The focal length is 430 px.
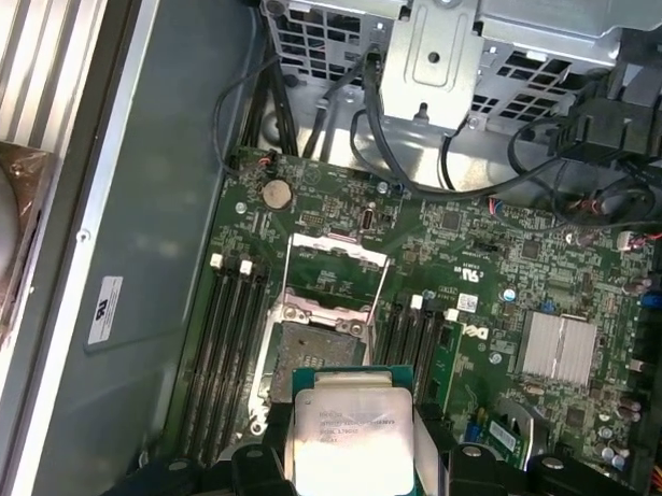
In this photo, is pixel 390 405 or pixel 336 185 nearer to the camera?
pixel 390 405

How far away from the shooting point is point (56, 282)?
5.93 inches

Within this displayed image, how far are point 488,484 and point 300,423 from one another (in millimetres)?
74

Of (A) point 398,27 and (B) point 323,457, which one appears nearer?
(B) point 323,457

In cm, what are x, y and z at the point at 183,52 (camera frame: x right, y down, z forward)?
(-6.9, -9.2, 20.0)

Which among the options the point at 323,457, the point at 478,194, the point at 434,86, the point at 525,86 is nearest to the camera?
the point at 323,457

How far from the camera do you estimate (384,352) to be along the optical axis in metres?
0.29

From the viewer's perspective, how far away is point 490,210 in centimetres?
28.1

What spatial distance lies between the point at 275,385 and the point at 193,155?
15.8cm

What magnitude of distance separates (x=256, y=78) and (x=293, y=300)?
0.17m

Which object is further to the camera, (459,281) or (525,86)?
(459,281)

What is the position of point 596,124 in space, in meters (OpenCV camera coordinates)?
(0.142, -0.066, 0.226)

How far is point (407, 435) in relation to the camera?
148 mm

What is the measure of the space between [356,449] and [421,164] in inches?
8.77

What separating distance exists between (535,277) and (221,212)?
0.735 ft

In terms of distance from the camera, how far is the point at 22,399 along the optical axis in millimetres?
146

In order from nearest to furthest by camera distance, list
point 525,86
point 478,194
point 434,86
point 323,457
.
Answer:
point 323,457
point 434,86
point 525,86
point 478,194

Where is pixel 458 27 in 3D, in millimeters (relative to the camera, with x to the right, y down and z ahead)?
(67, -116, 225)

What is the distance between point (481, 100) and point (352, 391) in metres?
0.23

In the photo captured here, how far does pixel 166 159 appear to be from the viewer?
0.682 feet

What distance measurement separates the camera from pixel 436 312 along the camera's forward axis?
0.957 feet

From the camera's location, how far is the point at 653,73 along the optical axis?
0.736ft

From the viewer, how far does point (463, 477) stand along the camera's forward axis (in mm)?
95
